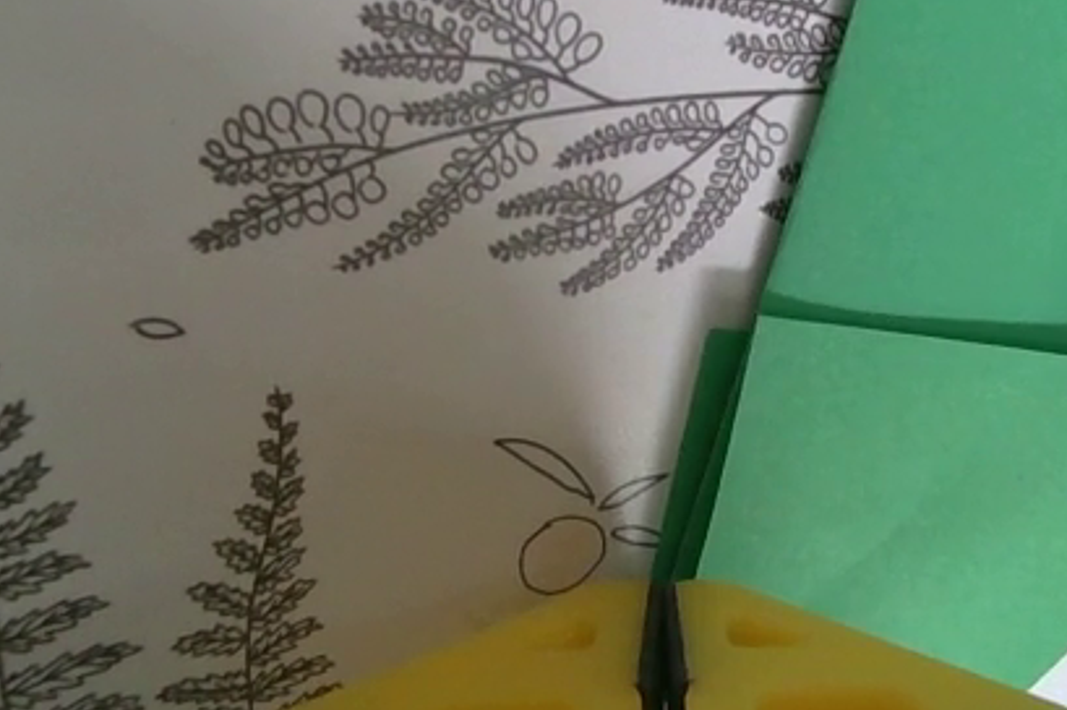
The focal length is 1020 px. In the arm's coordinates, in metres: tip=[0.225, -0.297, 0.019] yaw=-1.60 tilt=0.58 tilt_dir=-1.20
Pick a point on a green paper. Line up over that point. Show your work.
Green paper: pixel (958, 499)
Going straight down, the gripper lands at: (636, 596)
Gap right in the image ≈ 0.040 m
Gap up in the image ≈ 0.001 m
Image right, in the arm's axes = (cos(yaw), sin(yaw)) = (cos(-1.60), sin(-1.60)) = (-0.029, -1.000)
Image up, in the arm's axes = (-sin(yaw), cos(yaw)) = (1.000, -0.029)
Move = gap right × image right + gap up × image up = 0.040 × (-0.029, -1.000) + 0.001 × (1.000, -0.029) = (0.000, -0.040) m
Target = tip + move = (0.225, -0.297) + (0.000, -0.040) = (0.225, -0.337) m
Length of the move = √(0.000² + (-0.040)²) = 0.040 m
Lined up already (within 0.02 m)? 0.040 ≥ 0.02, so no
